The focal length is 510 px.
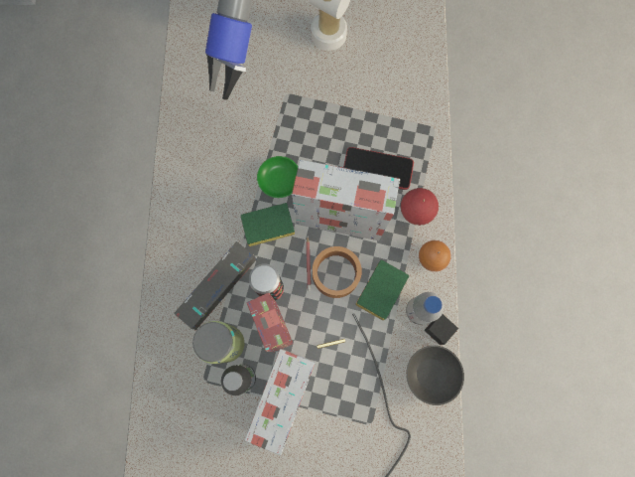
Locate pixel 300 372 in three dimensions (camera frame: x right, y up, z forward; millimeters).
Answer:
(-30, -230, 877)

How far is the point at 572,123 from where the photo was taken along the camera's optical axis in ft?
6.21

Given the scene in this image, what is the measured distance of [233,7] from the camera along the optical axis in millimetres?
736

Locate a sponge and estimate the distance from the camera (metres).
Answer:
(267, 225), 1.010 metres

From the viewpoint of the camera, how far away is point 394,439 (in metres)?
0.95

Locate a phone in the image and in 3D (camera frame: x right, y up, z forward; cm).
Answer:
(380, 165), at (13.1, 15.1, 105.7)

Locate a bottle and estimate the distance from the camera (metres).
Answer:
(238,380), 0.852 metres

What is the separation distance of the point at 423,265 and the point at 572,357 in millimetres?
1026

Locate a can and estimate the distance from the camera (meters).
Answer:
(266, 281), 0.876 meters

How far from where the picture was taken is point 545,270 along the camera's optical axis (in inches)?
69.65

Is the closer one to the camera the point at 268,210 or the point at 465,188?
the point at 268,210

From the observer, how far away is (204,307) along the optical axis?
0.96 meters

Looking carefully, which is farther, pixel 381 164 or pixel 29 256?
pixel 29 256

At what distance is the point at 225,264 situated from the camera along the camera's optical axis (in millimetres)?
977

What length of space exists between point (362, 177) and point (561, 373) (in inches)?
49.05

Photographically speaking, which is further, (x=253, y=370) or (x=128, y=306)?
(x=128, y=306)

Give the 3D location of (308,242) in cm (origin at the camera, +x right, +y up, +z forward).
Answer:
(-1.9, -0.9, 102.1)

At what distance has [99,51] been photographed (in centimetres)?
195.3

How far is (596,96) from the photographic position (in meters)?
1.92

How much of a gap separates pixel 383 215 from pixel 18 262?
4.840 ft

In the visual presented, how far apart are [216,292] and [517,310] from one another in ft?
3.86
